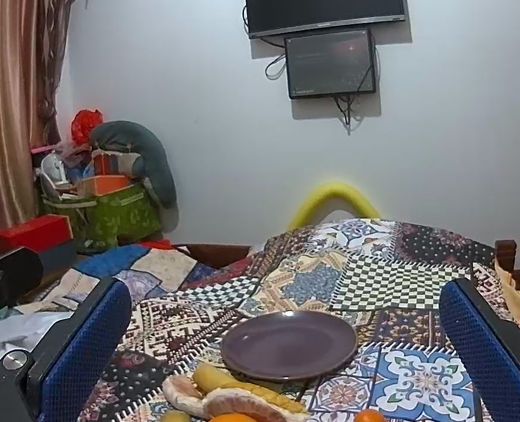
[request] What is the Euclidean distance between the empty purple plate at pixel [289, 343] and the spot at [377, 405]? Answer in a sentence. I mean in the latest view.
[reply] In the real scene, the empty purple plate at pixel [289, 343] and the spot at [377, 405] are separated by 0.182 m, point to point.
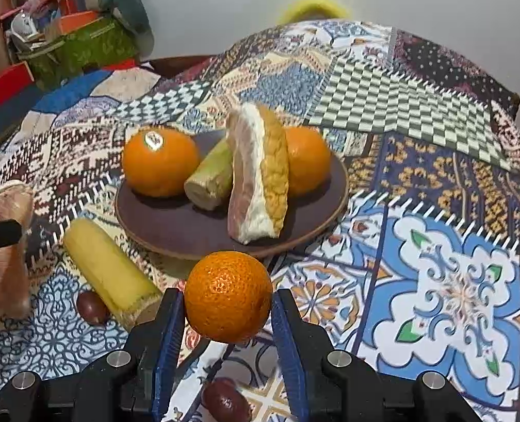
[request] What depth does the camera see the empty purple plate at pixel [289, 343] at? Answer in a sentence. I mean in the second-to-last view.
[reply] Along the camera's viewing axis, the empty purple plate at pixel [289, 343] is 0.517 m out.
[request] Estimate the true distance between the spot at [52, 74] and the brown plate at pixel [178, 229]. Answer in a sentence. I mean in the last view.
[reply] A straight line from the spot at [52, 74] to the brown plate at pixel [178, 229] would be 1.614 m long.
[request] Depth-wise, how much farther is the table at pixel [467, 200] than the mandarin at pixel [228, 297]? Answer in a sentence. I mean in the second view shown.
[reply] Seen from the camera, the table at pixel [467, 200] lies further off than the mandarin at pixel [228, 297] by about 0.122 m.
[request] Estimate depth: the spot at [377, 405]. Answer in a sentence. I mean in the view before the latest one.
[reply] The range from the camera to the spot at [377, 405] is 0.360 m.
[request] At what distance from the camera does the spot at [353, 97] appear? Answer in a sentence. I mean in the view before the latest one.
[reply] The camera is separated from the spot at [353, 97] by 1.548 m.
